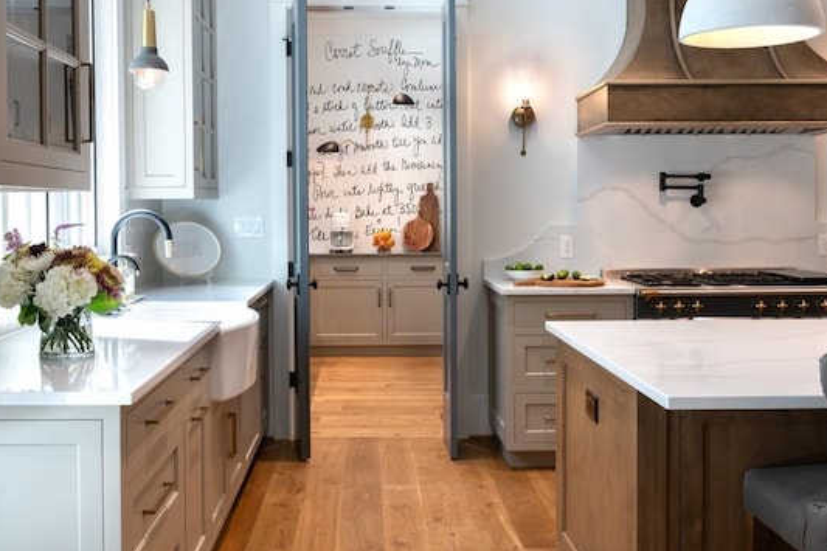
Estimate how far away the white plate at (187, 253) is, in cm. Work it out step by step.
Edge pixels: (153, 249), (222, 249)
Actual span: about 32.4 cm
Span in the image = 222 - 153 = 69 px
Focal length: about 830 px
Distance from the camera = focal length * actual span / span in the image = 830 * 32.4 / 69 = 389.7 cm
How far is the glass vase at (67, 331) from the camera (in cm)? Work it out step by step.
Edge pixels: (40, 334), (93, 334)
Actual span: about 12.7 cm
Span in the image = 93 - 40 = 53 px
Distance from the camera = focal length * actual span / span in the image = 830 * 12.7 / 53 = 198.9 cm
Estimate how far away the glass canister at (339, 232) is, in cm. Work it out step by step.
Edge pixels: (341, 211), (341, 252)
Actual span: about 33.2 cm
Span in the image = 252 - 211 = 41 px
Distance from the camera = focal length * actual span / span in the image = 830 * 33.2 / 41 = 672.1 cm
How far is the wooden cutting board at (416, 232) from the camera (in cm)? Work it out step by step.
Edge pixels: (418, 217), (418, 251)
Actual span: about 27.9 cm
Span in the image = 251 - 217 = 34 px
Distance from the camera = focal length * actual span / span in the image = 830 * 27.9 / 34 = 681.1 cm
